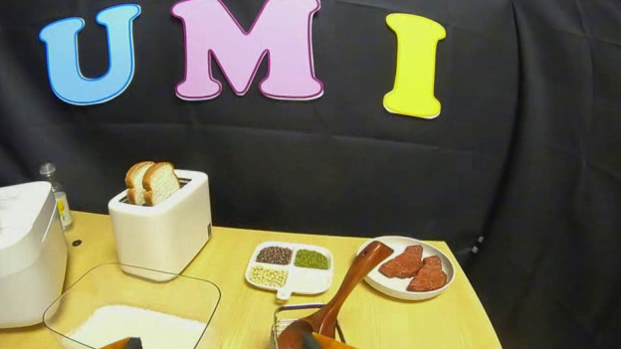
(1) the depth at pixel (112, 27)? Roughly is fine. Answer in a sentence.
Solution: From where the picture was taken, pixel (112, 27) is about 0.63 m away.
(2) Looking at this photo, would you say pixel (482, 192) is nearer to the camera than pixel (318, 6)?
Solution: No
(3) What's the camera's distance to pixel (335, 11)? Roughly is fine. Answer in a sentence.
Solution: From the viewpoint of this photo, pixel (335, 11) is 0.69 m away.
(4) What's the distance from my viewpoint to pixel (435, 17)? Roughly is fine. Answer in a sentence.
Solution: From the lens, pixel (435, 17) is about 0.72 m away.
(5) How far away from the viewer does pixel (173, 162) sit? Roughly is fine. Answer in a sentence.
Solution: The camera is separated from pixel (173, 162) by 0.77 m.
